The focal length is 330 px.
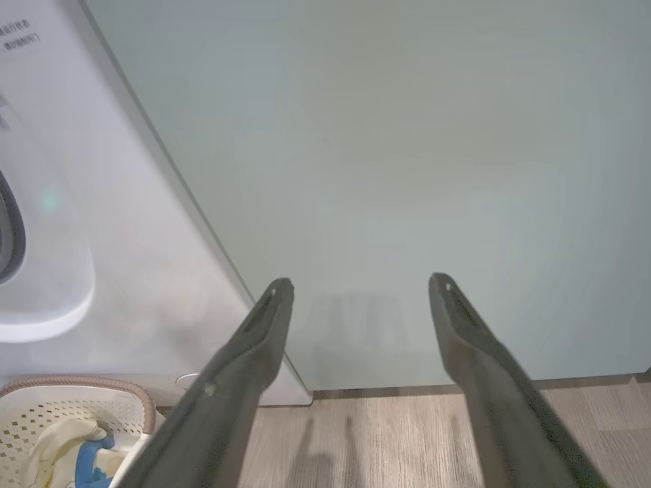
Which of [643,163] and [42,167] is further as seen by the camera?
[42,167]

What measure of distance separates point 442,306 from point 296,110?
0.437 feet

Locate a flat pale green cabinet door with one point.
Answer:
(437, 169)

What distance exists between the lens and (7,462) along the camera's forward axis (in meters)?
0.467

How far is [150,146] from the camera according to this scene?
20.3 centimetres

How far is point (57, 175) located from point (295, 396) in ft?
1.189

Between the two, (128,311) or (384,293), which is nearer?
(384,293)

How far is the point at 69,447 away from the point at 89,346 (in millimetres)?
206

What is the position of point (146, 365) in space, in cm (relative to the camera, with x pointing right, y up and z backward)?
(-21.2, -14.5, -41.4)

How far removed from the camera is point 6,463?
0.465 m

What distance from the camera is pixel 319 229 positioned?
0.768 feet

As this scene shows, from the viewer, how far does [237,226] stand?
240mm

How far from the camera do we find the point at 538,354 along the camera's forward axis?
13.21 inches

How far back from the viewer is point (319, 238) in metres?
0.240

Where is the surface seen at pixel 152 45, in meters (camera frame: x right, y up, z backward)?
(-0.082, 0.094, -0.162)

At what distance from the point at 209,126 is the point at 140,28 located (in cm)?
5.2

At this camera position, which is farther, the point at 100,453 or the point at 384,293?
the point at 100,453

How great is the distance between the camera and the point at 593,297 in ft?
0.859

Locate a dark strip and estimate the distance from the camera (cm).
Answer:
[472, 389], 7.4 cm
